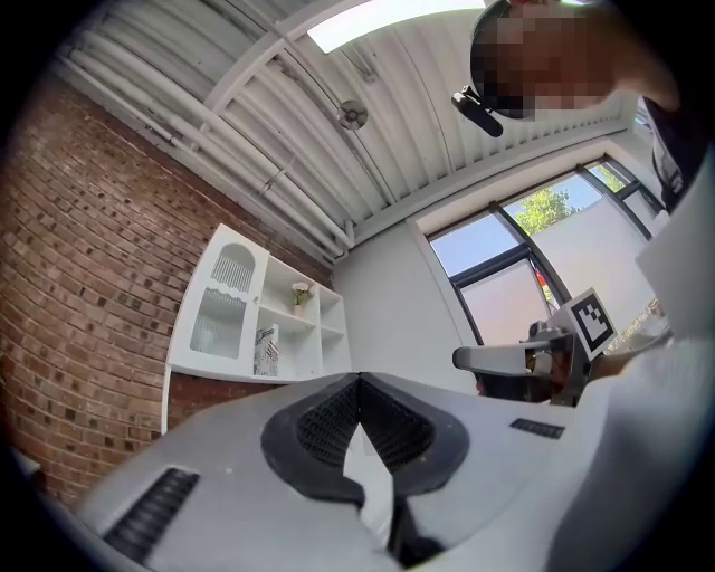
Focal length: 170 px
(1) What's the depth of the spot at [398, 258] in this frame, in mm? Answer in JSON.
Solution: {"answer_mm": 1769}
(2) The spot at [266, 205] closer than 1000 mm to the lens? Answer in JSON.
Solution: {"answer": false}
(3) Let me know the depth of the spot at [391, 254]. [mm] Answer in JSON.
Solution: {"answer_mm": 1847}
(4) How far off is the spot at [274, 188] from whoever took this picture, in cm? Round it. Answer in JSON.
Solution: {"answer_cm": 139}
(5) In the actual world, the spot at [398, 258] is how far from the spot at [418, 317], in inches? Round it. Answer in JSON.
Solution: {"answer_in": 27}
